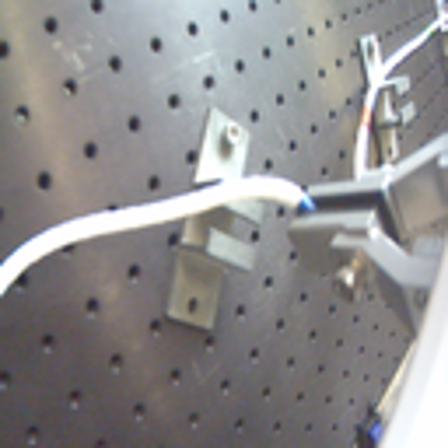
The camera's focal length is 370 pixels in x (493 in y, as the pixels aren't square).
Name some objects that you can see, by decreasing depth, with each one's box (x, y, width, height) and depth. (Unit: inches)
white cable: [354, 14, 94, 164], 13.7 in
silver metal bracket: [360, 35, 56, 129], 11.4 in
metal screw: [224, 122, 18, 28], 7.7 in
silver metal bracket: [168, 108, 94, 221], 6.5 in

